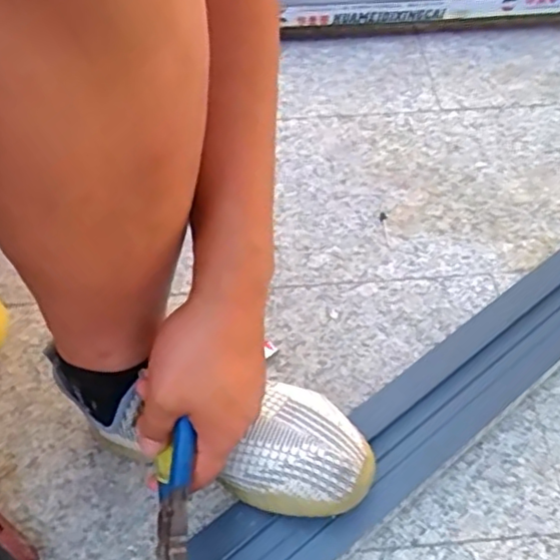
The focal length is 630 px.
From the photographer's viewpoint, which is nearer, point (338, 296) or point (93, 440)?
point (93, 440)

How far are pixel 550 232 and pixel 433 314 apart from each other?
0.20m

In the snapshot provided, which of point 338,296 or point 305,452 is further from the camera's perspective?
point 338,296

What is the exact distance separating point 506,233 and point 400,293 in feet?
0.55

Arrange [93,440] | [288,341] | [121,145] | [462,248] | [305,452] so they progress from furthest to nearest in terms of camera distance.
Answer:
1. [462,248]
2. [288,341]
3. [93,440]
4. [305,452]
5. [121,145]

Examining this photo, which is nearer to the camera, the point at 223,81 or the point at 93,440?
the point at 223,81

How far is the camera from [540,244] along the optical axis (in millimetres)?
757

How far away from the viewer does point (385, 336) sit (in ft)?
2.25

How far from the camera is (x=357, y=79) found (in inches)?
37.96

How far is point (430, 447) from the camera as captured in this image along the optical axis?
552 millimetres

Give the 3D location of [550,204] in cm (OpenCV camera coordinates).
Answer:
(34.3, -9.5, 79.4)

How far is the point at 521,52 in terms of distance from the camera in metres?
0.98

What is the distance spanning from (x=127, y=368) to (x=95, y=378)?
0.04 meters

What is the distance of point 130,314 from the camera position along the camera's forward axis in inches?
16.78

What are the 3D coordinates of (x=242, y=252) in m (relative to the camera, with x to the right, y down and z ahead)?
(-0.024, -0.017, 0.407)

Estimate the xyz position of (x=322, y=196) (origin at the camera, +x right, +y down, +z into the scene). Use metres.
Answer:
(0.055, -0.107, 0.820)

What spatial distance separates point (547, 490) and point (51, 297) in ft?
1.56

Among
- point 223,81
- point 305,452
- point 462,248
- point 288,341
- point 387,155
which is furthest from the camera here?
point 387,155

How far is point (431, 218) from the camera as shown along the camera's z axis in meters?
0.79

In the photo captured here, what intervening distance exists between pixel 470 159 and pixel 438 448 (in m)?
0.45

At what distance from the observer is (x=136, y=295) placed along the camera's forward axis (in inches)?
16.19

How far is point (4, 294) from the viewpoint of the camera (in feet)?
2.38

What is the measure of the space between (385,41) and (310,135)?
24.5 cm
